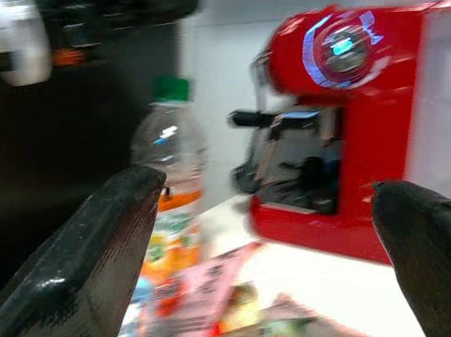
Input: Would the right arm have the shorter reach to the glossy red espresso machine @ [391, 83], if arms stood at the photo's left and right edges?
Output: Yes.
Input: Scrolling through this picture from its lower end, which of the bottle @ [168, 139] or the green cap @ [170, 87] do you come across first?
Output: The bottle.
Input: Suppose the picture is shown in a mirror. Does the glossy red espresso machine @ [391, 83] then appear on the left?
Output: Yes.
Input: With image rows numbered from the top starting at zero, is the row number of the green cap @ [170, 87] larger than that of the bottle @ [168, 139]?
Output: No.
